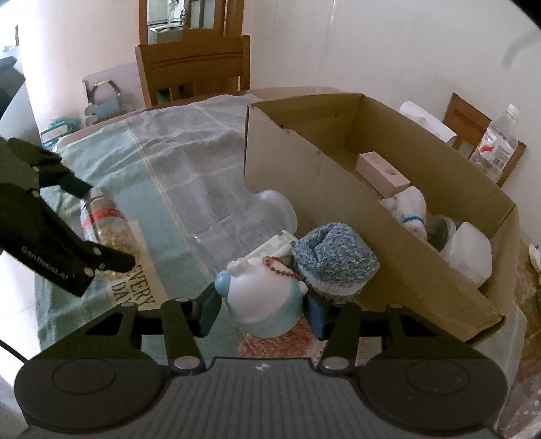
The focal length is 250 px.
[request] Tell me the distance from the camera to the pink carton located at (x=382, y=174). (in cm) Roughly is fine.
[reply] 31
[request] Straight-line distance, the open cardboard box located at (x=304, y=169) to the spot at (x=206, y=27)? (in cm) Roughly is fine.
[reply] 235
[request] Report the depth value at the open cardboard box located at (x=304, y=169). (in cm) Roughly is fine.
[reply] 20
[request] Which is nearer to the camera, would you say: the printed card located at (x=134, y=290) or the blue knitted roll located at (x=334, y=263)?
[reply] blue knitted roll
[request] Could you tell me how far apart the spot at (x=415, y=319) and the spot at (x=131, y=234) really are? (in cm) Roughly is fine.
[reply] 20
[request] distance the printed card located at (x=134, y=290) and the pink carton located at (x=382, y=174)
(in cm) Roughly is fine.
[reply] 33
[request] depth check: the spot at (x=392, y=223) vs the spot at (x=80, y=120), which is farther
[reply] spot at (x=80, y=120)
